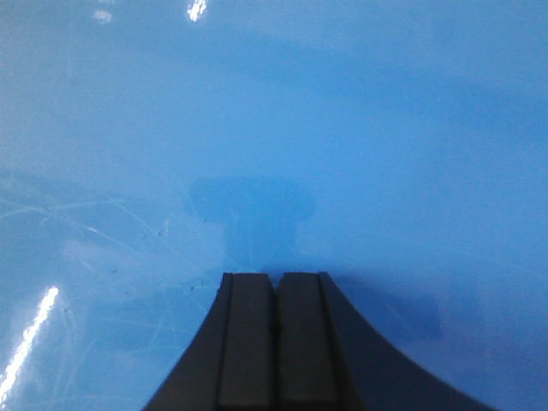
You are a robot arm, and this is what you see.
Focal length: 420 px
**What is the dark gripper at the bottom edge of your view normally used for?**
It is normally used for grasping and holding objects.

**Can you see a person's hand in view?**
No, there isn't one.

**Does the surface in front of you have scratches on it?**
Yes, there are pale scratches on it, mostly on the left side.

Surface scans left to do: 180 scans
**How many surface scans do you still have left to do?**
180 scans.

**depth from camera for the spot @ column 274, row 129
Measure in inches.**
roughly 5.4 inches

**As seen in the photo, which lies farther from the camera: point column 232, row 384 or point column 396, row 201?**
point column 396, row 201

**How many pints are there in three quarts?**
Six pints.

